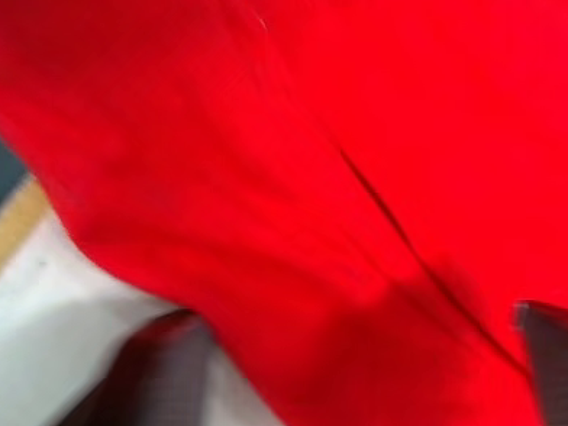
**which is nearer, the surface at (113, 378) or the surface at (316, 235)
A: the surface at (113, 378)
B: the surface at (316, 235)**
A: the surface at (113, 378)

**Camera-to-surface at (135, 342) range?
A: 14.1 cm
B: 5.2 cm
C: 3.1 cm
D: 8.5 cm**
D: 8.5 cm

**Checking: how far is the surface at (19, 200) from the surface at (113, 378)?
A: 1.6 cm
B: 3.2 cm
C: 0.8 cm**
B: 3.2 cm

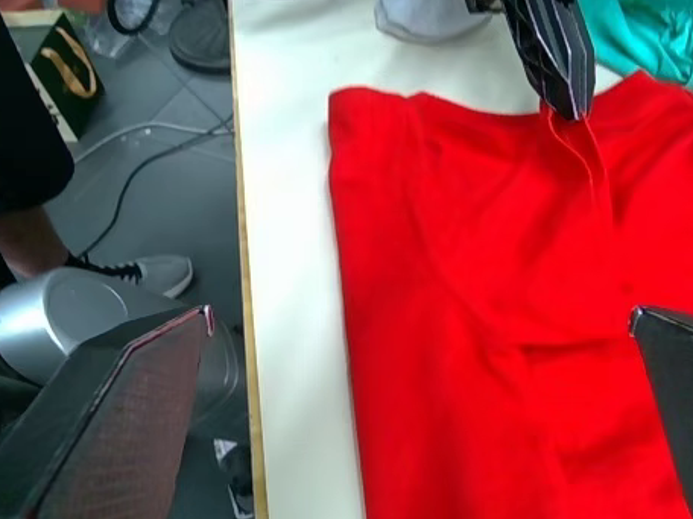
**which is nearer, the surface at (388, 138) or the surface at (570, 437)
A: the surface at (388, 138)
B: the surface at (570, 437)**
B: the surface at (570, 437)

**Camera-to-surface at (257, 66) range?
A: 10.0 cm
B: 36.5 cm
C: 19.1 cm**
B: 36.5 cm

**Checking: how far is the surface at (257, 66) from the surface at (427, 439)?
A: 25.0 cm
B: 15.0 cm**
A: 25.0 cm

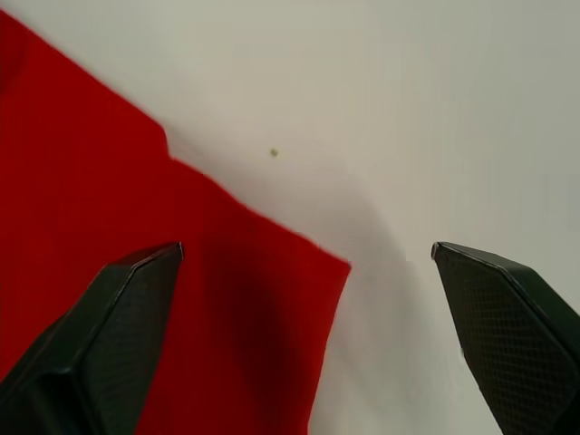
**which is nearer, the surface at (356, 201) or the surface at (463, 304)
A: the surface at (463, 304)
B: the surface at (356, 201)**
A: the surface at (463, 304)

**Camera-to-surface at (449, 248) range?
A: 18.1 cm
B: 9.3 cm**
B: 9.3 cm

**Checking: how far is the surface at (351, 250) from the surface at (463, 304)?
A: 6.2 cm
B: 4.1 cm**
B: 4.1 cm

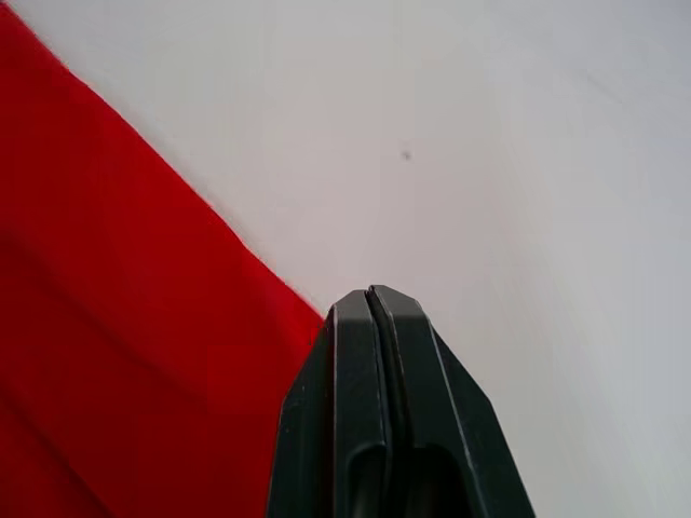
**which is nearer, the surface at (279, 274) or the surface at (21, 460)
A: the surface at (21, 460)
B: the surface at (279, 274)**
A: the surface at (21, 460)

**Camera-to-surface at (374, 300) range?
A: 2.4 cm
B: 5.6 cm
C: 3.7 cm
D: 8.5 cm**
D: 8.5 cm

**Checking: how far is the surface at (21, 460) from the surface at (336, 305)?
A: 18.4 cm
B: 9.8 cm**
B: 9.8 cm

